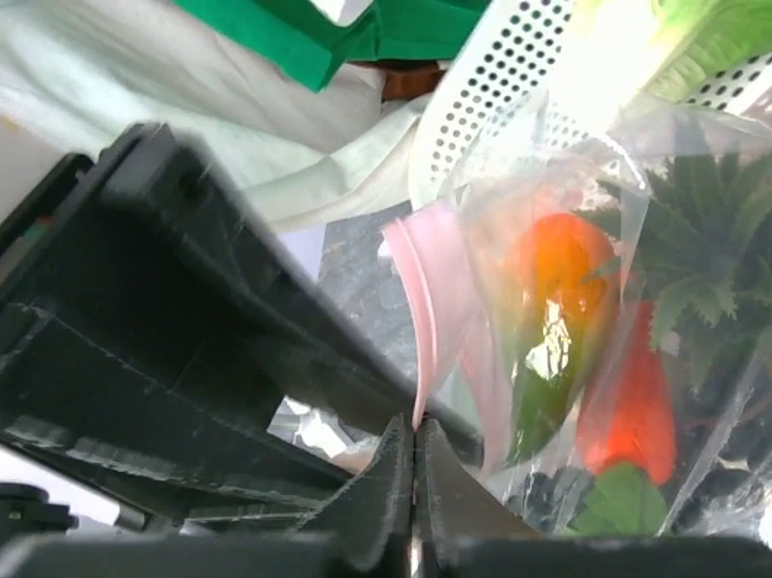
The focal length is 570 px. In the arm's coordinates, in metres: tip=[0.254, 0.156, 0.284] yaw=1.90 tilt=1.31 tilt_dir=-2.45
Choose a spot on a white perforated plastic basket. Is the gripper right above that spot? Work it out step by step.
White perforated plastic basket: at (506, 58)
Where the gripper would land: (416, 429)
Gap right in the image ~ -0.154 m, ignoring height (the point only appears right of the landing spot because of the viewpoint)
Gap up in the image ~ 0.341 m
Image right, in the arm's axes = (cos(yaw), sin(yaw)) = (cos(1.90), sin(1.90)) = (-0.323, 0.946)
Image up, in the arm's axes = (-sin(yaw), cos(yaw)) = (-0.946, -0.323)
Move = gap right * image right + gap up * image up = -0.154 * (-0.323, 0.946) + 0.341 * (-0.946, -0.323) = (-0.273, -0.256) m
Target = tip + move = (0.254, 0.156) + (-0.273, -0.256) = (-0.019, -0.100) m
Distance to move = sqrt((-0.273)**2 + (-0.256)**2) = 0.374 m
Lined up (within 0.02 m)? 0.374 >= 0.02, so no
